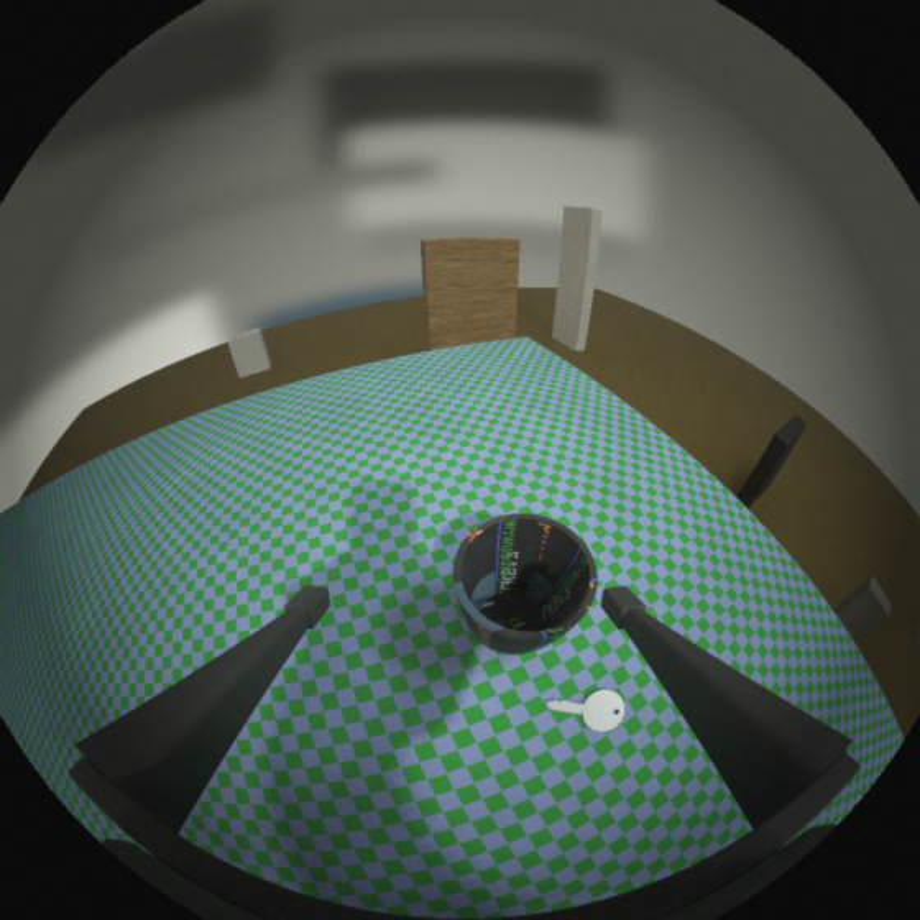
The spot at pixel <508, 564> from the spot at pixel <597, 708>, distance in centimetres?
approx. 11 centimetres
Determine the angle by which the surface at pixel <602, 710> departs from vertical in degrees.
approx. 90 degrees
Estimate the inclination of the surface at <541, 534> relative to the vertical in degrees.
approx. 4 degrees
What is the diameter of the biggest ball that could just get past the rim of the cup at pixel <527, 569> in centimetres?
approx. 6 centimetres
